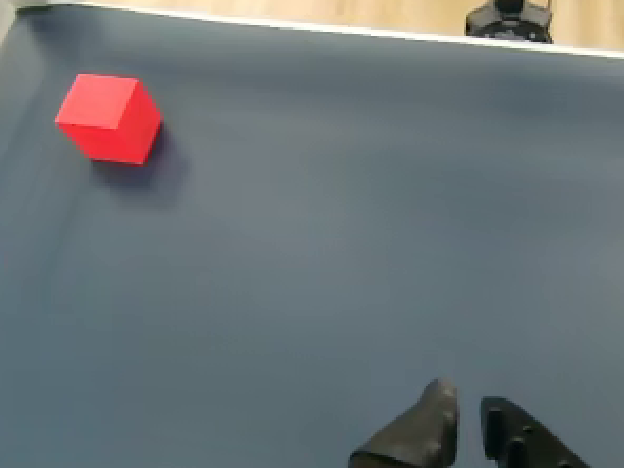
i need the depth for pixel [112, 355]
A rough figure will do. About 296mm.
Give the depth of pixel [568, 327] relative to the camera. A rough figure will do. About 273mm.
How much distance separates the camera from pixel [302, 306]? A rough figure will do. About 296mm.
